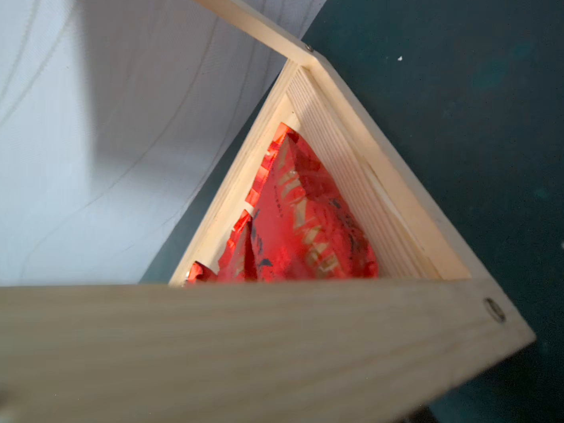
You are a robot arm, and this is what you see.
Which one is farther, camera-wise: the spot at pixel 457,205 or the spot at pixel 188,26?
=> the spot at pixel 188,26
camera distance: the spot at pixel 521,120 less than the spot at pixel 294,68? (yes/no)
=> yes
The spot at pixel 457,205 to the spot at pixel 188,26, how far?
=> 236 millimetres
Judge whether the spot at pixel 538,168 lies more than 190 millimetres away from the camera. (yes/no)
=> no
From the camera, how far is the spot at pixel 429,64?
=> 125 millimetres
